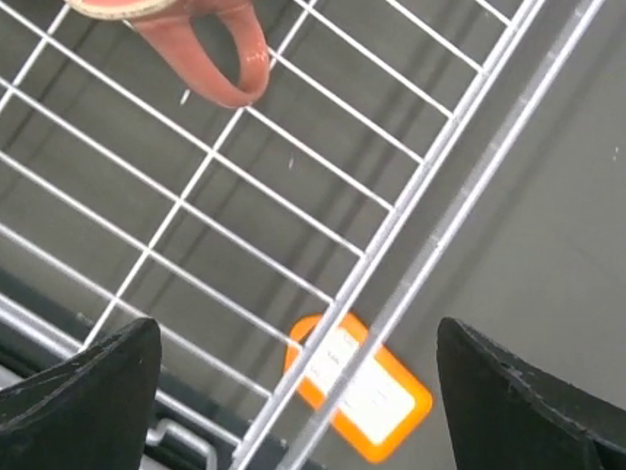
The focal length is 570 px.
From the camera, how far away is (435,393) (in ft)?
1.019

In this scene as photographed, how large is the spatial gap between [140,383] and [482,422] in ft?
0.246

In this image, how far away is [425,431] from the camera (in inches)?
12.22

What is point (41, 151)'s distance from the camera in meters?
0.271

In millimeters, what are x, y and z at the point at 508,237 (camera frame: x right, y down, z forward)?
(109, 1, 318)

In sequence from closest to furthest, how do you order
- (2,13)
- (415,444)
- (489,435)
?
(489,435)
(2,13)
(415,444)

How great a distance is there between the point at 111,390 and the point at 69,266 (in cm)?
18.2

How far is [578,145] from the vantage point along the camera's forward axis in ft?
1.070

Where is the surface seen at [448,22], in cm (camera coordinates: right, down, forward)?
(7.3, -11.4, 31.0)

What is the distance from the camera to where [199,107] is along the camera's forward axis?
0.285 meters

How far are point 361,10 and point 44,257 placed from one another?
201 millimetres

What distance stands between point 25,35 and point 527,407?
276mm

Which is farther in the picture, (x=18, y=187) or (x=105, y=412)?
(x=18, y=187)

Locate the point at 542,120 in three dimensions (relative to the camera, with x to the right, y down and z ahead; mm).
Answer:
(129, -64, 322)

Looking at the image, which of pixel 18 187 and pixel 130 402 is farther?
pixel 18 187

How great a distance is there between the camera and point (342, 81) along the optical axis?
0.982 ft

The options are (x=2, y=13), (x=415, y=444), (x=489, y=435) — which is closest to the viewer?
(x=489, y=435)

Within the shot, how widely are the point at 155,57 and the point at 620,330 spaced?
30.0 centimetres

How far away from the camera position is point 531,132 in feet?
1.051

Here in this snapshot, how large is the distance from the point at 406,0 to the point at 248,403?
8.93 inches

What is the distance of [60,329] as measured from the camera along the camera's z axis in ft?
0.894

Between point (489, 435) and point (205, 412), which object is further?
point (205, 412)

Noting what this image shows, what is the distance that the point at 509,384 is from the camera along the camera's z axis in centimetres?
9.7
